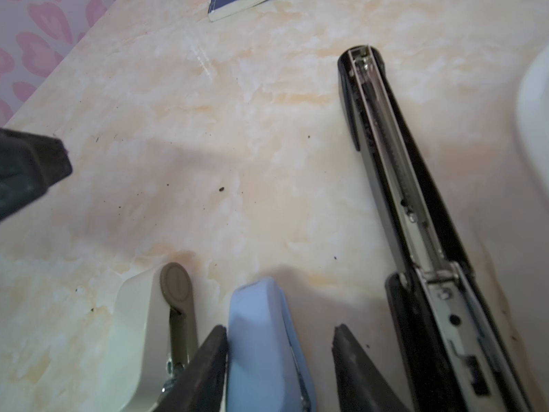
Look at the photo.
Which lies at the greater depth: pixel (462, 285) or pixel (291, 138)?
Answer: Pixel (291, 138).
Which lies at the greater depth: pixel (67, 375) or the light-blue stapler seen at (261, 356)?
Answer: Pixel (67, 375).
Which lies at the greater depth: pixel (317, 280) or pixel (412, 366)?
Answer: Pixel (317, 280).
